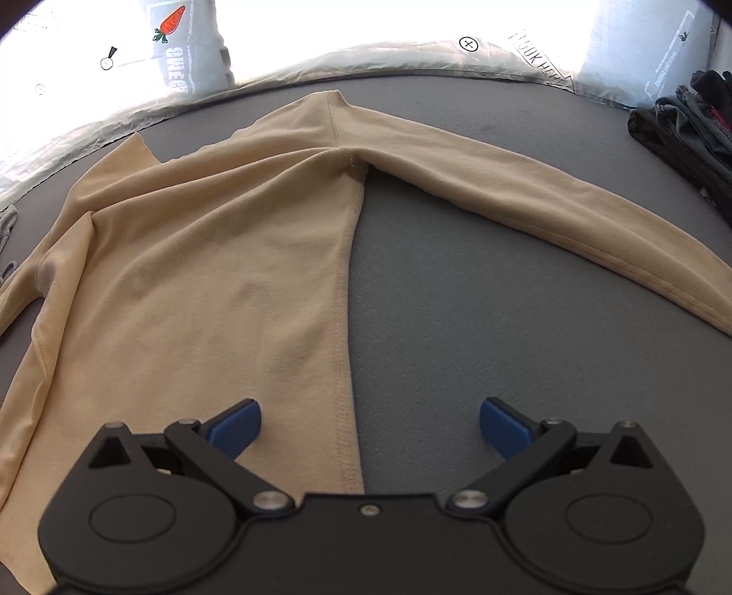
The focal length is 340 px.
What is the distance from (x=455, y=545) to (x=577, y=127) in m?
0.45

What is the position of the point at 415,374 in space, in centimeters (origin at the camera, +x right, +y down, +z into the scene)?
(2.1, 2.8, 16.4)

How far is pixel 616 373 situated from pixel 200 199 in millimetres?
315

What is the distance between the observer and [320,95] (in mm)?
287

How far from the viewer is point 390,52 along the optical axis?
1.280ft

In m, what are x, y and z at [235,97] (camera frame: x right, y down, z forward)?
(-0.211, -0.337, 0.412)

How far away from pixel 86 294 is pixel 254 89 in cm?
38.2

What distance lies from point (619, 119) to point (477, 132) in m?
0.30

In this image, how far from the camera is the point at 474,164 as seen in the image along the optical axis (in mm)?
245

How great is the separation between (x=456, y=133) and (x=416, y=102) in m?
0.09

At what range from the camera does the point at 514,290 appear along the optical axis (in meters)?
0.19

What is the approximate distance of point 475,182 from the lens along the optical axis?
23.1 centimetres

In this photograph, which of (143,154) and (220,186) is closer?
(220,186)

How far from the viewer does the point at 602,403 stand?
14.7cm

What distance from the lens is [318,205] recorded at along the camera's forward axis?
22.8 cm

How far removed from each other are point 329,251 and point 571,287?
15.3 cm

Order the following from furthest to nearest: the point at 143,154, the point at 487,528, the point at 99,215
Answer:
the point at 143,154
the point at 99,215
the point at 487,528

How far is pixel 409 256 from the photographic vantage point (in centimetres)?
20.6

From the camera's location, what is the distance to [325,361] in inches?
6.56

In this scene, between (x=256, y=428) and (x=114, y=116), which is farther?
(x=114, y=116)

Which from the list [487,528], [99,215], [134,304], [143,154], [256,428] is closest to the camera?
[487,528]

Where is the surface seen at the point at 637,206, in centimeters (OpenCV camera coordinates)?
(23.1, -9.8, 22.0)

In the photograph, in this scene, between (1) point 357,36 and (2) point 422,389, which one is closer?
(2) point 422,389
